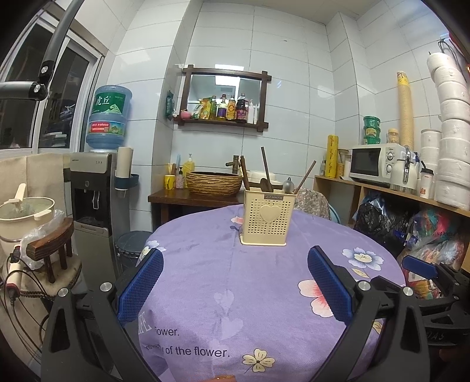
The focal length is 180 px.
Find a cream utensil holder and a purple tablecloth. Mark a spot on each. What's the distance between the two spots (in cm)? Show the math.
Cream utensil holder: pixel (268, 217), depth: about 48.2 cm
Purple tablecloth: pixel (206, 279), depth: about 32.1 cm
Difference in the image plane: about 18.0 cm
Depth difference = 48.2 - 32.1 = 16.1 cm
Total distance = sqrt(difference in the image plane^2 + depth difference^2) = sqrt(18.0^2 + 16.1^2) = 24.1 cm
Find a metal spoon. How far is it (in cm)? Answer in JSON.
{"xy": [288, 186], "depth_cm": 51.4}
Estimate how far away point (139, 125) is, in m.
0.98
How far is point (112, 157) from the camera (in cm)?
77.6
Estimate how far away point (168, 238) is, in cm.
47.8
